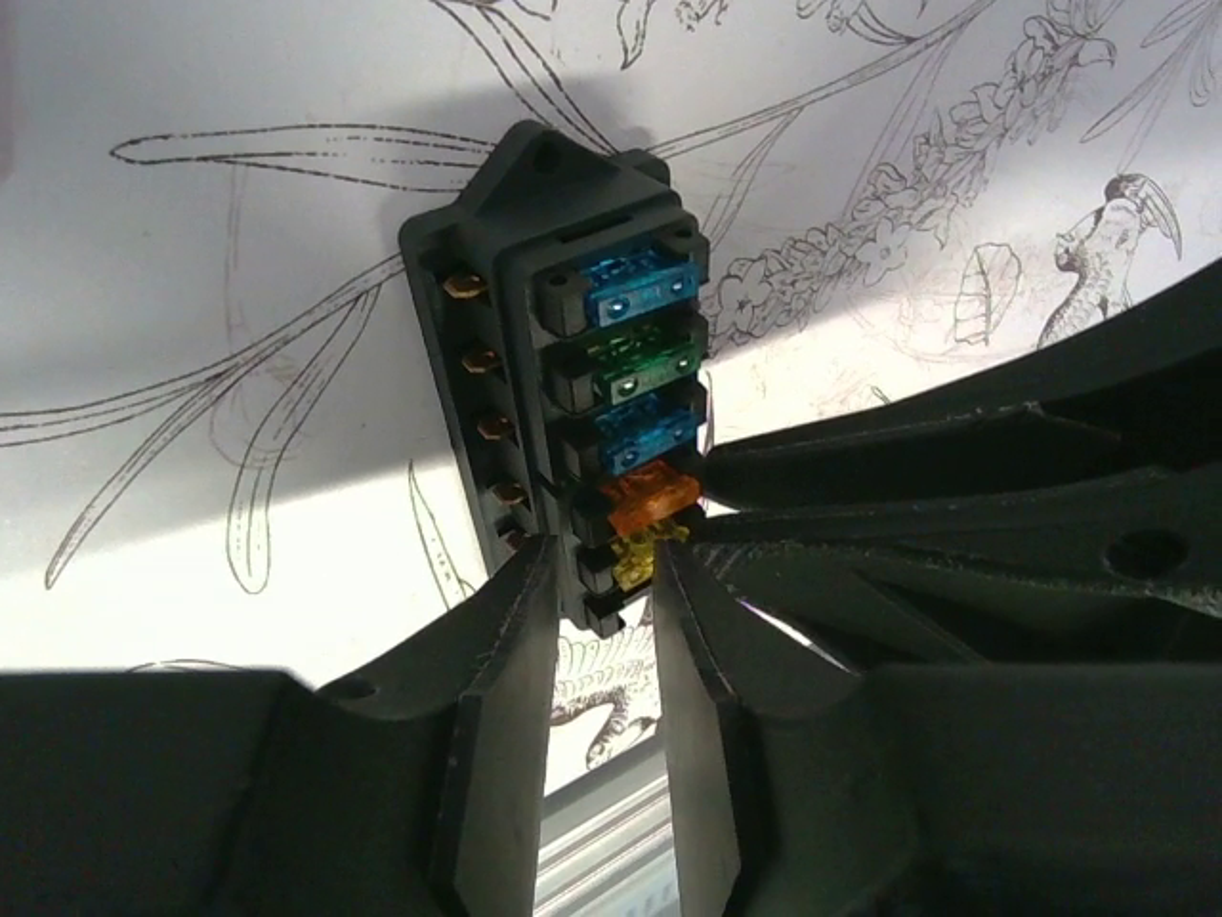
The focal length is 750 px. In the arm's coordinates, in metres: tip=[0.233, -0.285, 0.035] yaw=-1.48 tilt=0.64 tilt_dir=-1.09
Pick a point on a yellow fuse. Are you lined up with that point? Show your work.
Yellow fuse: pixel (634, 568)
Where the gripper would land if lowered vertically: (580, 551)
Gap right in the image ≈ 0.010 m
Gap up in the image ≈ -0.006 m
Image right, in the arm's axes = (cos(yaw), sin(yaw)) = (cos(-1.48), sin(-1.48)) = (0.091, -0.996)
Image up, in the arm's axes = (-sin(yaw), cos(yaw)) = (0.996, 0.091)
Move = gap right × image right + gap up × image up = 0.010 × (0.091, -0.996) + (-0.006) × (0.996, 0.091) = (-0.005, -0.011) m
New position = tip + move = (0.233, -0.285) + (-0.005, -0.011) = (0.228, -0.296) m
Length of the move = √((-0.005)² + (-0.011)²) = 0.012 m
Lined up (within 0.02 m)? 0.012 < 0.02, so yes
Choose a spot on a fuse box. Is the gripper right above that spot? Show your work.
Fuse box: pixel (558, 277)
Where the gripper would land if lowered vertically: (580, 551)
Gap right in the image ≈ -0.001 m
Gap up in the image ≈ 0.057 m
Image right, in the arm's axes = (cos(yaw), sin(yaw)) = (cos(-1.48), sin(-1.48)) = (0.091, -0.996)
Image up, in the arm's axes = (-sin(yaw), cos(yaw)) = (0.996, 0.091)
Move = gap right × image right + gap up × image up = -0.001 × (0.091, -0.996) + 0.057 × (0.996, 0.091) = (0.057, 0.006) m
New position = tip + move = (0.233, -0.285) + (0.057, 0.006) = (0.290, -0.279) m
Length of the move = √(0.057² + 0.006²) = 0.057 m
Lined up (within 0.02 m)? 0.057 ≥ 0.02, so no
